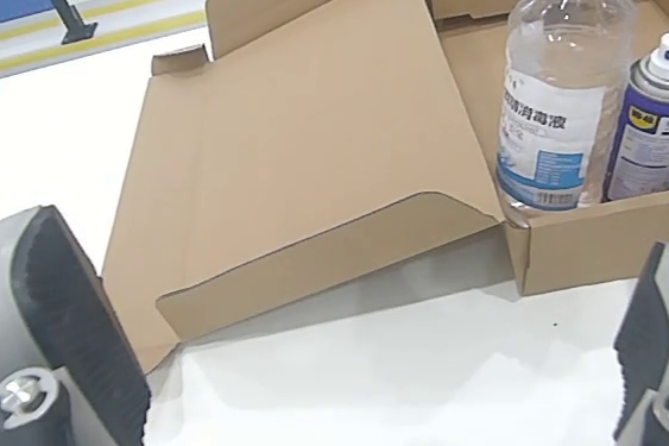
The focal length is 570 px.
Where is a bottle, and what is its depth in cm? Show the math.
Pixel: (569, 31)
Opposite edges: (506, 54), (628, 67)
Size in pixels = √((628 − 506)² + (67 − 54)²) = 123 px
True size ≈ 5.9 cm
Distance from the camera = focal length × true size ÷ size in pixels = 570 × 5.9 ÷ 123 = 27.3 cm
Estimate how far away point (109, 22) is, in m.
2.390
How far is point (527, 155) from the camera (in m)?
0.320
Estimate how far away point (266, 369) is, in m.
0.331
